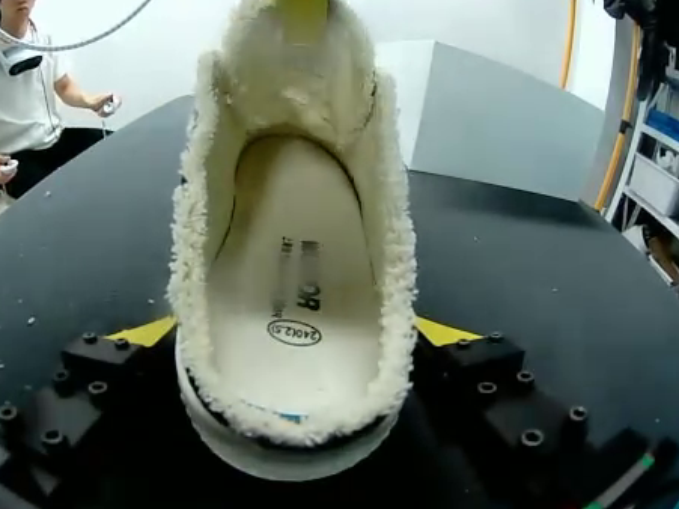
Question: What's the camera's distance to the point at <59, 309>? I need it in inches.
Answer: Approximately 4.1 inches.

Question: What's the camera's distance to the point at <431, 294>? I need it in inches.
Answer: Approximately 6.7 inches.

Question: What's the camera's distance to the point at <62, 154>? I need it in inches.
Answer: Approximately 31.2 inches.

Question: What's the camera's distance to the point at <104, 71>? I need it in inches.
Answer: Approximately 39.8 inches.

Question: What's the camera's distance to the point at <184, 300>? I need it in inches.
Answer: Approximately 2.9 inches.

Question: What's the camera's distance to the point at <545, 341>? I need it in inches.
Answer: Approximately 5.8 inches.

